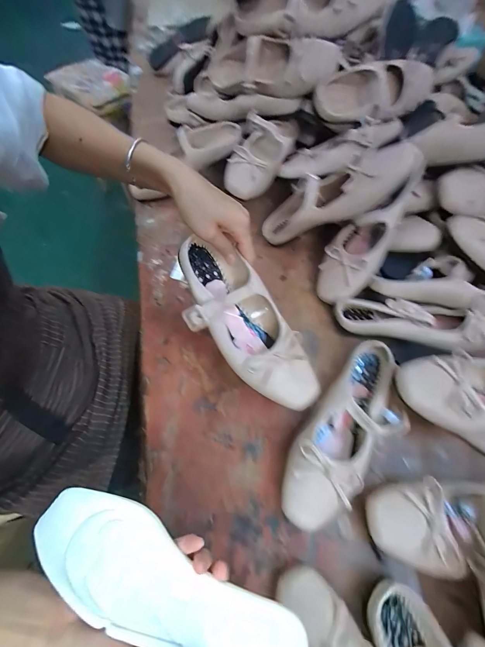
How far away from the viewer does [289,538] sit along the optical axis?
0.313 m

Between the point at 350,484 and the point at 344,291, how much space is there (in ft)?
0.829

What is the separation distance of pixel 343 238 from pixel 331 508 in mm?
378

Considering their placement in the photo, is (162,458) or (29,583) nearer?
(29,583)

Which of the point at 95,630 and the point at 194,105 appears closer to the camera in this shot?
the point at 95,630

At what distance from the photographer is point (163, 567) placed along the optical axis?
0.233 meters

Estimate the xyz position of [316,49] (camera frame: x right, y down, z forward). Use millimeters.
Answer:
(127, -470, 481)

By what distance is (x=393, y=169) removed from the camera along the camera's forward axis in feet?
1.197

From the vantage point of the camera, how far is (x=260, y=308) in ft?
1.185

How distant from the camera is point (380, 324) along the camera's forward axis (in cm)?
39.4

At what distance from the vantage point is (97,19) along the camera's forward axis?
1410mm

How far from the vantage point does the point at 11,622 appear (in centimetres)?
21.3

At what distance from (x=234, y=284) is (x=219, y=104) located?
432 millimetres

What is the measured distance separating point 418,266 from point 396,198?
118 mm

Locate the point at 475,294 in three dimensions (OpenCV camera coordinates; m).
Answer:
(0.325, -0.040, 0.391)

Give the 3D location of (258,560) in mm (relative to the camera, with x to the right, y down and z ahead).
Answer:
(18, 257, 305)

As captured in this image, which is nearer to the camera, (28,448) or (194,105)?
(28,448)

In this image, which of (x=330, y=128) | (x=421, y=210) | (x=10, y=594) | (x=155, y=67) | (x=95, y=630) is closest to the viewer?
(x=95, y=630)

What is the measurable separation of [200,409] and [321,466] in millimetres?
165

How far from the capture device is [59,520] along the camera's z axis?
0.799 ft

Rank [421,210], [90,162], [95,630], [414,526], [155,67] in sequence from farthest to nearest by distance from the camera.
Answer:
[155,67] → [421,210] → [90,162] → [414,526] → [95,630]

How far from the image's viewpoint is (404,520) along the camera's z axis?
0.292 metres

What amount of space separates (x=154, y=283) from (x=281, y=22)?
1.572 feet
